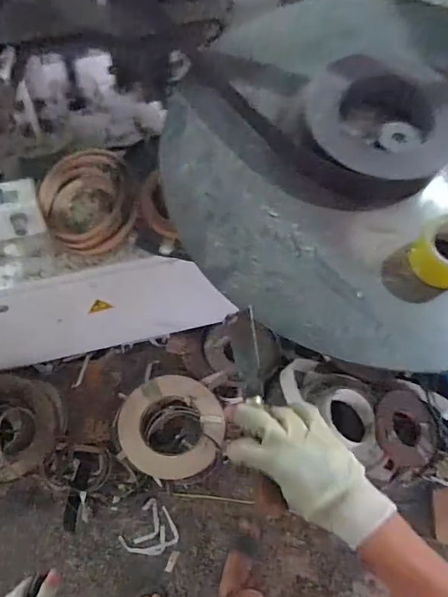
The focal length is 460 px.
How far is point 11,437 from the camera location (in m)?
1.267

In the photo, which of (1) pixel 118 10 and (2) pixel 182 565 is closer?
(1) pixel 118 10

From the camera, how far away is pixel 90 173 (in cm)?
121.9

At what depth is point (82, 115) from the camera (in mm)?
1293

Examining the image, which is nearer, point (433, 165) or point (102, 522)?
point (433, 165)

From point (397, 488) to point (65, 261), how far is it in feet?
4.146

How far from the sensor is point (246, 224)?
2.658ft

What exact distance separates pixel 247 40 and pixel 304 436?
95.5cm

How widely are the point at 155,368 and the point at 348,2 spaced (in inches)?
42.89

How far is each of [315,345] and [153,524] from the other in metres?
0.989

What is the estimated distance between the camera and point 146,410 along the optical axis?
147.9cm

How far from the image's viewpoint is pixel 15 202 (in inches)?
42.37

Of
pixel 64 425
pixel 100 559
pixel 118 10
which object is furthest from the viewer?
pixel 64 425

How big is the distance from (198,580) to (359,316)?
105.2 cm

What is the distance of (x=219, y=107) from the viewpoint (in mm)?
932

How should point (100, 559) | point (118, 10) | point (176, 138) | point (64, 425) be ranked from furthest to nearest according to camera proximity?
1. point (64, 425)
2. point (100, 559)
3. point (118, 10)
4. point (176, 138)

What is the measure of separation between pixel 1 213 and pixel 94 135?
0.382 metres

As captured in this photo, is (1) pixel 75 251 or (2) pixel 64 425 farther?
(2) pixel 64 425

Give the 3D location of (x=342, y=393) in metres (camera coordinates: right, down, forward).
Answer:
(0.376, 0.318, 1.488)

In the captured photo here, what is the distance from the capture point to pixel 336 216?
0.841m

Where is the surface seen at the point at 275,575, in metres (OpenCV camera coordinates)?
(0.169, 0.875, 1.323)

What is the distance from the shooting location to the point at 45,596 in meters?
0.573

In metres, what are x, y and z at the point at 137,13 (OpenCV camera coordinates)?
(-0.187, -0.563, 1.060)
